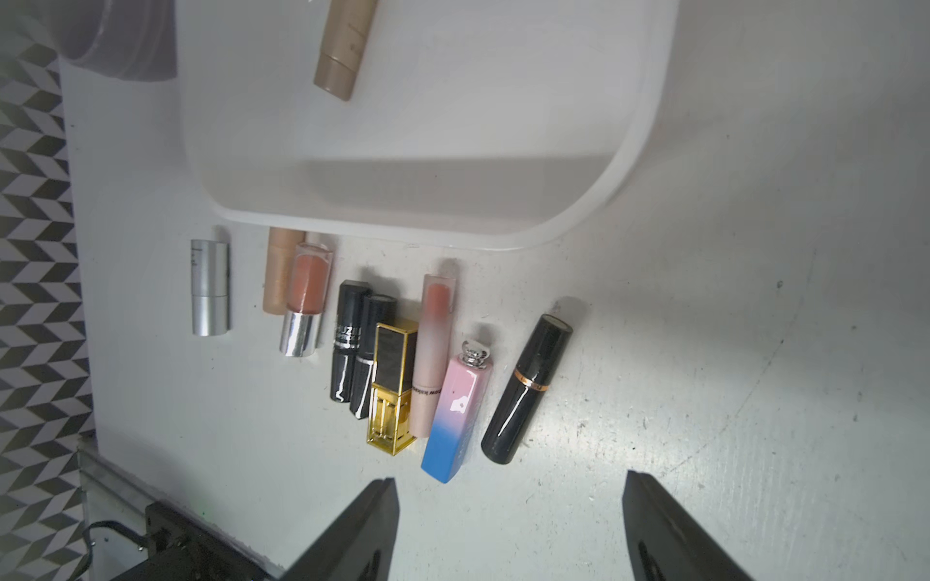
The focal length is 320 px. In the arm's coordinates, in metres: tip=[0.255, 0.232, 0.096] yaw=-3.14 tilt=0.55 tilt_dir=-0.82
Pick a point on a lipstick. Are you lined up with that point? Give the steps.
Lipstick: pixel (534, 370)
Going straight down, the gripper lands at: (558, 393)
Gap right in the image ~ -0.008 m
Gap up in the image ~ 0.015 m
Image right, in the arm's axes = (cos(yaw), sin(yaw)) = (cos(-3.14), sin(-3.14)) = (-1.000, -0.002)
Image up, in the arm's axes = (-sin(yaw), cos(yaw)) = (0.002, -1.000)
Move = gap right * image right + gap up * image up = -0.008 * (-1.000, -0.002) + 0.015 * (0.002, -1.000) = (0.008, -0.015) m
New position = tip + move = (0.255, 0.232) + (0.008, -0.015) = (0.263, 0.217) m
Distance to move = sqrt(0.008**2 + (-0.015)**2) = 0.017 m
Lined up (within 0.02 m)? 0.017 < 0.02, so yes
